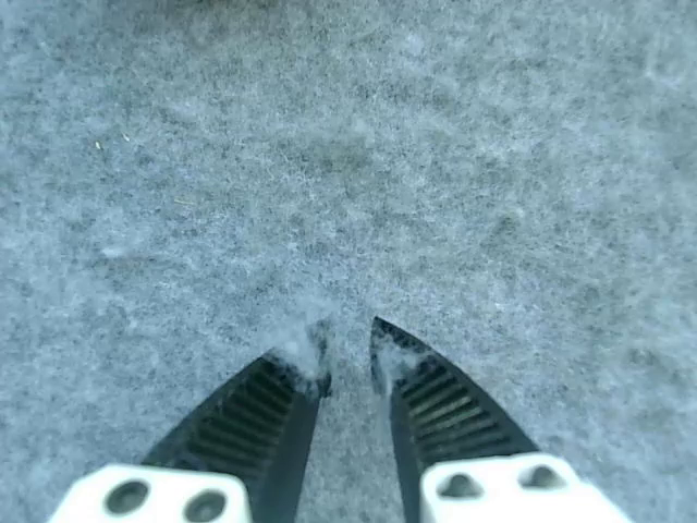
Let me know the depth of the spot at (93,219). Around 14.1 centimetres.
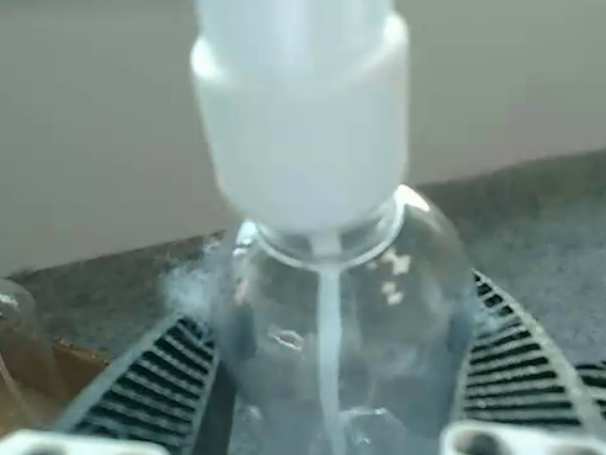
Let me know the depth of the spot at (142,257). Around 46.1 centimetres.
